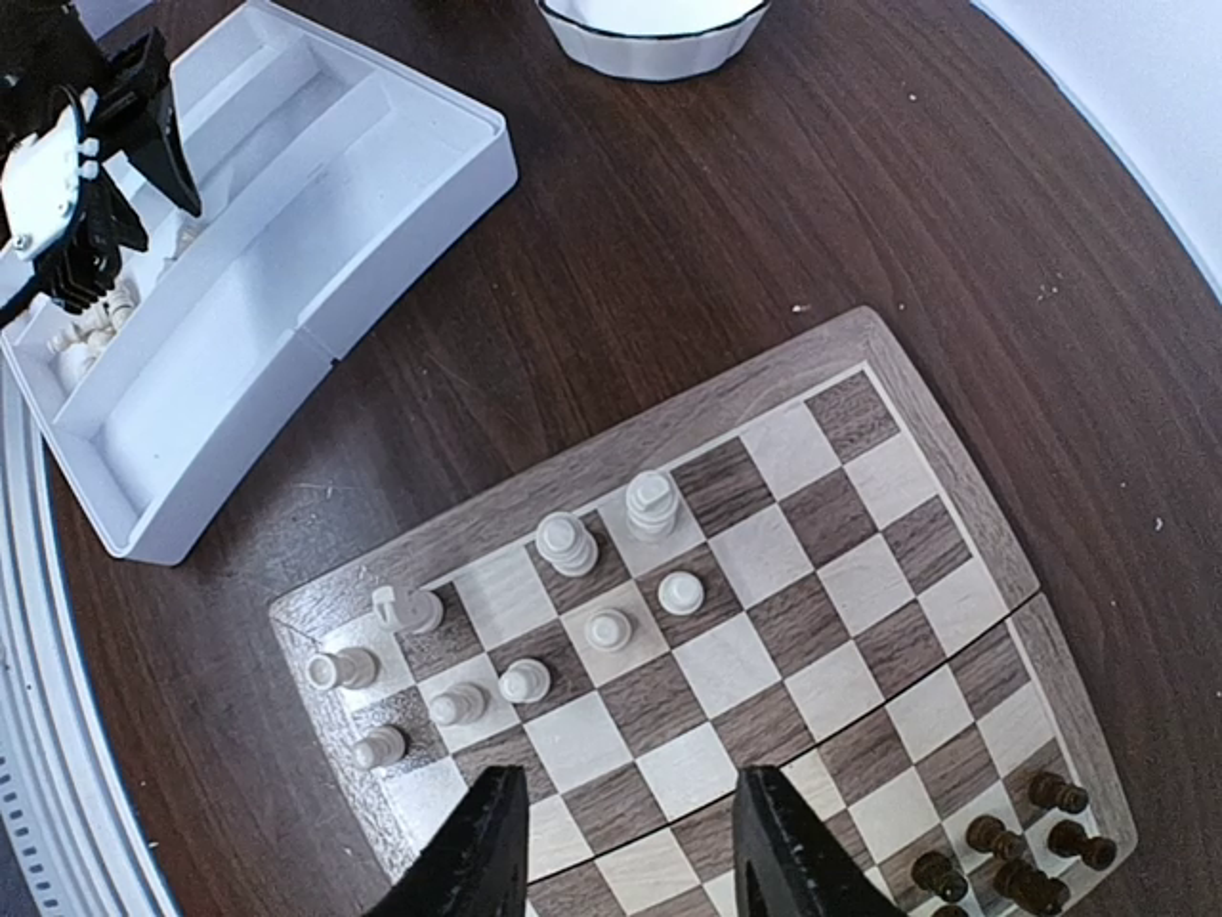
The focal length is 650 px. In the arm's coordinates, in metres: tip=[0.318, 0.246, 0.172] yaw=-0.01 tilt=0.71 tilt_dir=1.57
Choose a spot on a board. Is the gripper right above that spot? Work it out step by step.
Board: pixel (871, 650)
Where the gripper would land: (635, 716)
Error right in the image ≈ 0.090 m
Error up in the image ≈ 0.019 m
Image right, in the arm's axes = (cos(yaw), sin(yaw)) = (cos(-0.01), sin(-0.01)) = (1.000, -0.010)
Image up, in the arm's axes = (-sin(yaw), cos(yaw)) = (0.010, 1.000)
Move = error right × image right + error up × image up = 0.090 × (1.000, -0.010) + 0.019 × (0.010, 1.000) = (0.090, 0.018) m
Goal = tip + move = (0.318, 0.246) + (0.090, 0.018) = (0.408, 0.264) m
Length of the move = √(0.090² + 0.018²) = 0.092 m
Lined up (within 0.02 m)? 0.092 ≥ 0.02, so no
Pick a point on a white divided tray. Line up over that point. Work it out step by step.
White divided tray: pixel (340, 167)
Where the gripper would land: (635, 716)
Error right in the image ≈ -0.158 m
Error up in the image ≈ 0.274 m
Image right, in the arm's axes = (cos(yaw), sin(yaw)) = (cos(-0.01), sin(-0.01)) = (1.000, -0.010)
Image up, in the arm's axes = (-sin(yaw), cos(yaw)) = (0.010, 1.000)
Move = error right × image right + error up × image up = -0.158 × (1.000, -0.010) + 0.274 × (0.010, 1.000) = (-0.155, 0.276) m
Goal = tip + move = (0.318, 0.246) + (-0.155, 0.276) = (0.163, 0.522) m
Length of the move = √((-0.155)² + 0.276²) = 0.317 m
Already lined up (within 0.02 m)? 0.317 ≥ 0.02, so no
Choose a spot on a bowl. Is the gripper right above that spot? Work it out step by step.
Bowl: pixel (634, 39)
Where the gripper would land: (635, 716)
Error right in the image ≈ 0.008 m
Error up in the image ≈ 0.310 m
Image right, in the arm's axes = (cos(yaw), sin(yaw)) = (cos(-0.01), sin(-0.01)) = (1.000, -0.010)
Image up, in the arm's axes = (-sin(yaw), cos(yaw)) = (0.010, 1.000)
Move = error right × image right + error up × image up = 0.008 × (1.000, -0.010) + 0.310 × (0.010, 1.000) = (0.011, 0.310) m
Goal = tip + move = (0.318, 0.246) + (0.011, 0.310) = (0.329, 0.556) m
Length of the move = √(0.011² + 0.310²) = 0.310 m
Lined up (within 0.02 m)? 0.310 ≥ 0.02, so no
